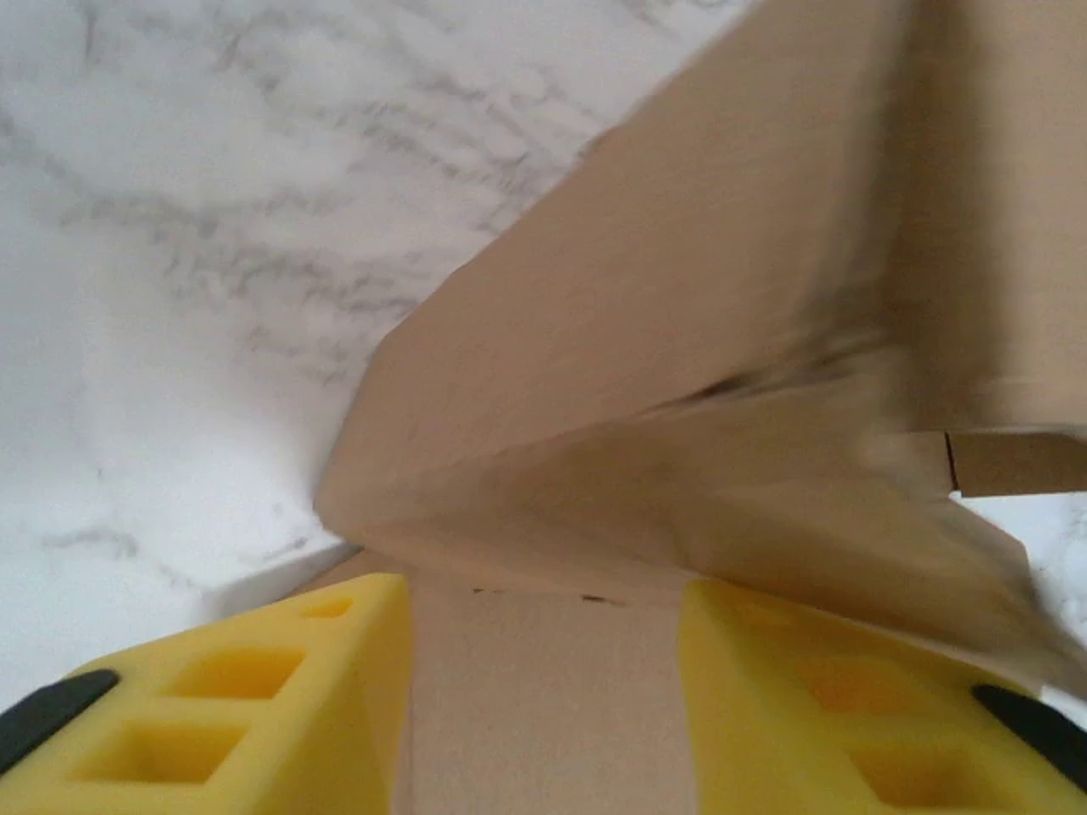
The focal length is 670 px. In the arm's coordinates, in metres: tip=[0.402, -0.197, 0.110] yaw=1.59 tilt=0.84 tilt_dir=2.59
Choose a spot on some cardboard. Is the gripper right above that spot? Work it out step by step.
Cardboard: pixel (681, 381)
Where the gripper would land: (365, 565)
Offset right in the image ≈ -0.013 m, ignoring height (the point only appears right of the landing spot because of the viewpoint)
Offset up in the image ≈ 0.024 m
Image right, in the arm's axes = (cos(yaw), sin(yaw)) = (cos(1.59), sin(1.59)) = (-0.019, 1.000)
Image up, in the arm's axes = (-sin(yaw), cos(yaw)) = (-1.000, -0.019)
Move = offset right · image right + offset up · image up = -0.013 · (-0.019, 1.000) + 0.024 · (-1.000, -0.019) = (-0.024, -0.013) m
Target = tip + move = (0.402, -0.197) + (-0.024, -0.013) = (0.378, -0.210) m
Distance to move = √((-0.024)² + (-0.013)²) = 0.027 m
Lined up (within 0.02 m)? 0.027 ≥ 0.02, so no
